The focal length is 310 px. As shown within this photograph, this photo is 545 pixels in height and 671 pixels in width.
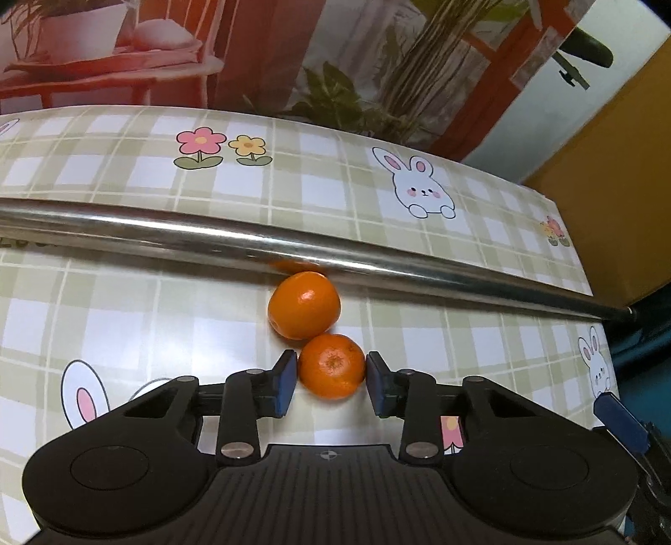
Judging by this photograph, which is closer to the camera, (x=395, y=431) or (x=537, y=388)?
(x=395, y=431)

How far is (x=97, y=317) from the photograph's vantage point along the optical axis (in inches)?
5.39

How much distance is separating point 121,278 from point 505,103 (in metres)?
0.639

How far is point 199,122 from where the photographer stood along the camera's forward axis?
22.9 cm

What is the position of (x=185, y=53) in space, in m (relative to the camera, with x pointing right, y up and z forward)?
(-0.198, 0.317, 0.312)

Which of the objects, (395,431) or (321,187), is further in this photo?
(321,187)

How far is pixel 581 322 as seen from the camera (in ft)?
0.976

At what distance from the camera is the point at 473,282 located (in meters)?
0.211

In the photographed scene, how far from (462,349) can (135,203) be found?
0.828 ft

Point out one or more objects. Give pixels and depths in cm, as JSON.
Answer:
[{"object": "checked rabbit-print tablecloth", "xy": [125, 318], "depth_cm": 14.4}, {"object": "long shiny steel rod", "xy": [419, 268], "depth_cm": 19.6}]

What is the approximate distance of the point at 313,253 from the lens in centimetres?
17.3

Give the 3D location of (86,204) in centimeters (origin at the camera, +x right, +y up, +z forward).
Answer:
(-14.0, 4.5, 13.6)

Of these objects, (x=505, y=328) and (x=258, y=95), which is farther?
(x=258, y=95)

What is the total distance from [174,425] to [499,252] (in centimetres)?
31.2

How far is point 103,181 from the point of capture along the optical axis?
0.172m

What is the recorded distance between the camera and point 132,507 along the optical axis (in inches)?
1.43

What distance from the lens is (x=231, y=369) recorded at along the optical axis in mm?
155

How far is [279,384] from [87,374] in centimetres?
11.1
